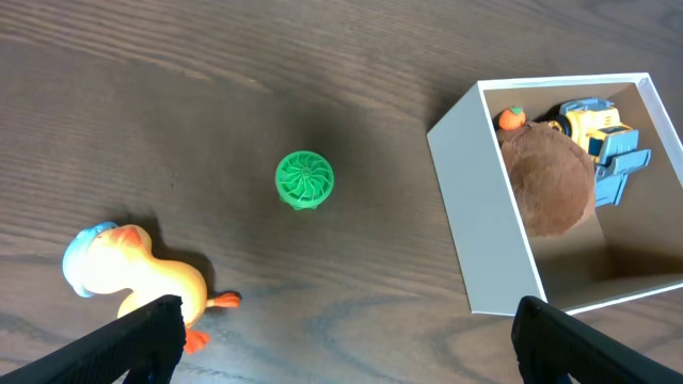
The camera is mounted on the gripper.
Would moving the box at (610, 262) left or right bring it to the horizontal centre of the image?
left
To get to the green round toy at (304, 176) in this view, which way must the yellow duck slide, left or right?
right
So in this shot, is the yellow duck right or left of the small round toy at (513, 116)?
left
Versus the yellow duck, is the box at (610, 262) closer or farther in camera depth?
farther
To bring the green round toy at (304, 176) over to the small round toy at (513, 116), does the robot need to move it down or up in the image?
up
